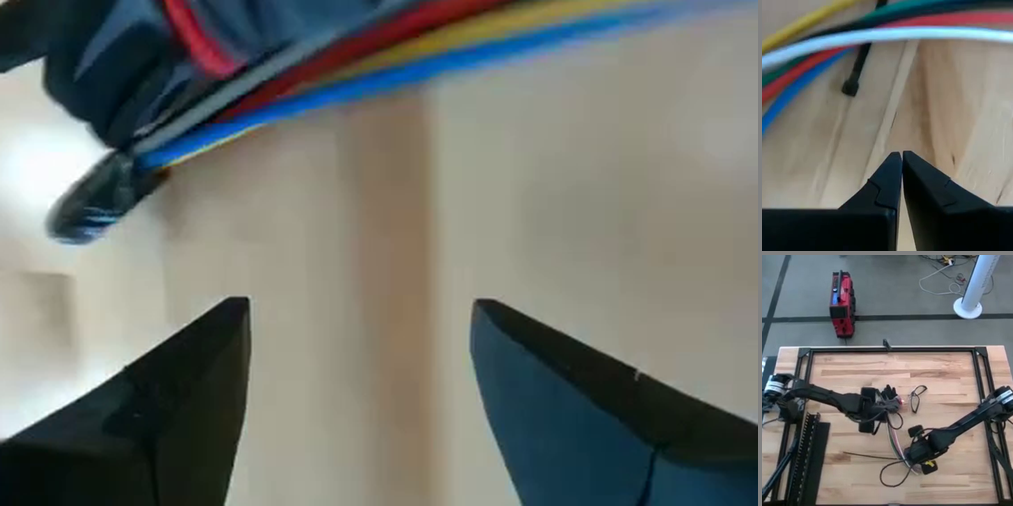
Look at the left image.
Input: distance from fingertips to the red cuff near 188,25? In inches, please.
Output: I'd put it at 3 inches.
